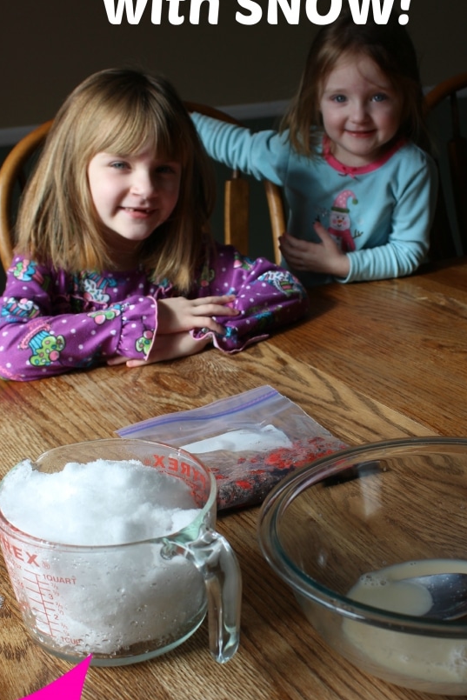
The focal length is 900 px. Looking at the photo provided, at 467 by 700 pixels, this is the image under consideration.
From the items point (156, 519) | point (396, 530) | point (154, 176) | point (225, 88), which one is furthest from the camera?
point (225, 88)

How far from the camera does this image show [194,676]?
56cm

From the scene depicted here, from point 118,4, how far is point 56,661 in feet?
6.41

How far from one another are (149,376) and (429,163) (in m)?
0.76

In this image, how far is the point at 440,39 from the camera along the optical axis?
2.68 metres

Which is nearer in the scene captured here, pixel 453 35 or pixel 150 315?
pixel 150 315

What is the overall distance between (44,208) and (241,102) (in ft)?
4.34

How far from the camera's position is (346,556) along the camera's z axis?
0.64m

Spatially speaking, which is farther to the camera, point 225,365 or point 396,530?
point 225,365

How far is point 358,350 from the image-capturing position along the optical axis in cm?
108

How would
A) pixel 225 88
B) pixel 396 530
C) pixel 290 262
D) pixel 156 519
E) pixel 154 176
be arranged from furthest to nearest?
pixel 225 88 > pixel 290 262 > pixel 154 176 > pixel 396 530 > pixel 156 519

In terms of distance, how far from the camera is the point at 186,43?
2.34 meters

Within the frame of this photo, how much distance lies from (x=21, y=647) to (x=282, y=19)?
2.17 metres

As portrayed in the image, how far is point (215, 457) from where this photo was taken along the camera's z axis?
0.81 metres

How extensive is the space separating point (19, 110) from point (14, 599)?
69.8 inches

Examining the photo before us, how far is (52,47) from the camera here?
219cm

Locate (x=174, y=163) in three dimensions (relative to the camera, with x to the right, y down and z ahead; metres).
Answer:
(-0.08, -0.26, 1.26)

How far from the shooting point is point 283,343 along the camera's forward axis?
3.68ft

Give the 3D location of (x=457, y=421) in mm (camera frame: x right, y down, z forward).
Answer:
(222, 71, 882)

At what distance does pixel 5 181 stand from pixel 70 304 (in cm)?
22

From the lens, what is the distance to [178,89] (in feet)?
7.68

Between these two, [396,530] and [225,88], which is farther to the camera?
[225,88]

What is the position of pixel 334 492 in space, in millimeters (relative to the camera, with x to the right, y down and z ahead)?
(75, 106, 663)
